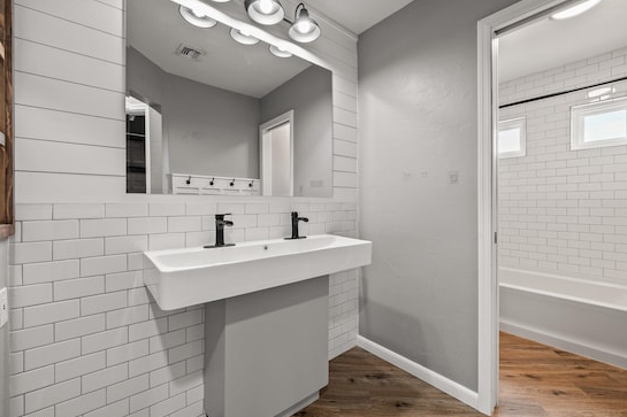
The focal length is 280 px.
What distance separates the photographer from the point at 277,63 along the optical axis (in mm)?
1948

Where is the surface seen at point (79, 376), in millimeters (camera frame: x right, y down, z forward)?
(-1020, 732, 1263)

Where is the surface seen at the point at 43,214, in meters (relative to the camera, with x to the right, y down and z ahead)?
(-1.11, 0.02, 1.17)

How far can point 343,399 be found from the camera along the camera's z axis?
1823 mm

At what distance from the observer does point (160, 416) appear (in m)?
1.48

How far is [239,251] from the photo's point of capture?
1.66 meters

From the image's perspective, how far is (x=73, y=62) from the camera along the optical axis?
1226 millimetres

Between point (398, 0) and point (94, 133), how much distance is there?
2145mm

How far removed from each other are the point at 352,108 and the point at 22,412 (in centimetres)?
258

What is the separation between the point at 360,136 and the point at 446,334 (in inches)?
65.3

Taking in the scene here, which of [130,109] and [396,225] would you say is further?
[396,225]

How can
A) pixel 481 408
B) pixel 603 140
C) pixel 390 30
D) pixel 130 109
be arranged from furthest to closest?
pixel 603 140
pixel 390 30
pixel 481 408
pixel 130 109

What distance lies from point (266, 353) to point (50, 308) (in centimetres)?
98

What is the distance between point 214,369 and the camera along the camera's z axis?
151cm

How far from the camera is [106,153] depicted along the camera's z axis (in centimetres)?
131

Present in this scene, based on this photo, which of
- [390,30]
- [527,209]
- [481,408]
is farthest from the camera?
[527,209]

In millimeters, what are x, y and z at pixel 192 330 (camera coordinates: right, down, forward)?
(-667, 672, 1582)

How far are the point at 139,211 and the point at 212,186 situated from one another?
1.35ft

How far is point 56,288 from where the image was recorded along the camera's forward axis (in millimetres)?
1207

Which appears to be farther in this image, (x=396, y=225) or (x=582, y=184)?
(x=582, y=184)

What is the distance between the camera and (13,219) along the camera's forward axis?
3.58 ft

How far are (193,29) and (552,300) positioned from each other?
135 inches
